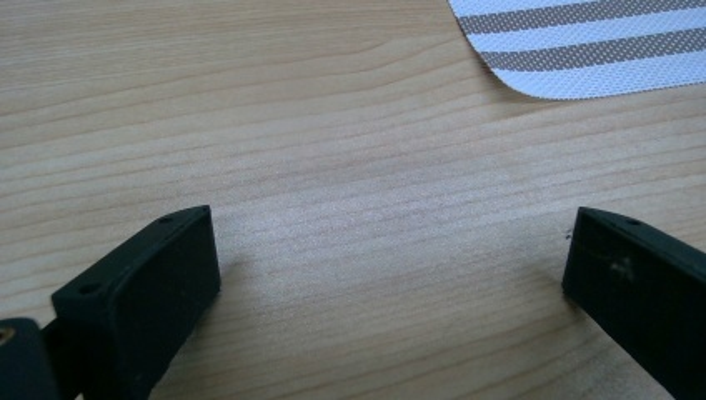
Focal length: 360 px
pixel [538, 115] to pixel [110, 182] straight line (m): 0.14
3D dist pixel [606, 215] to pixel [413, 54] (m): 0.09
pixel [606, 215] z-depth (m): 0.08
pixel [110, 182] range from camera (m): 0.11
